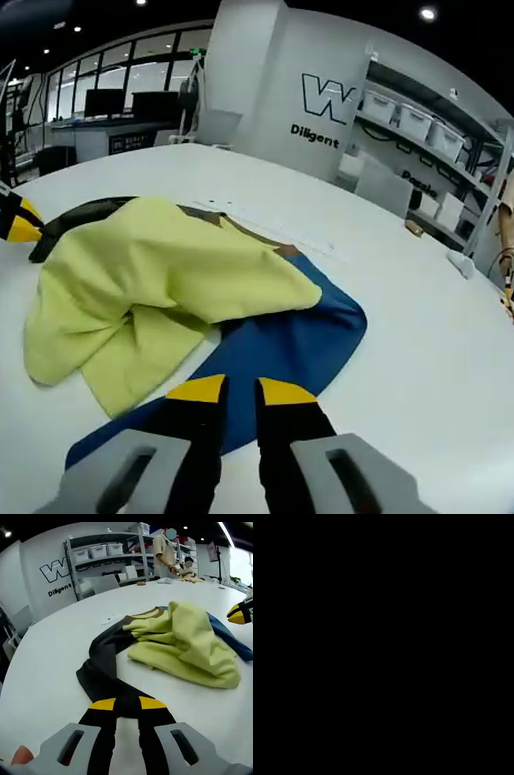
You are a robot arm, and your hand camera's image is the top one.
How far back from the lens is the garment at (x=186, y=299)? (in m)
Maybe 0.181 meters.

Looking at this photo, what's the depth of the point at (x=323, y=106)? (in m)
2.027 meters, roughly.

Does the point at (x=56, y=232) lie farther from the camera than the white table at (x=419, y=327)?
No

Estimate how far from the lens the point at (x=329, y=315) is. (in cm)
Maybe 23.3 centimeters.

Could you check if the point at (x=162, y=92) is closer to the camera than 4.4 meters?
Yes

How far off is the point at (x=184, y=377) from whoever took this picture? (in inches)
Looks like 5.9 inches.

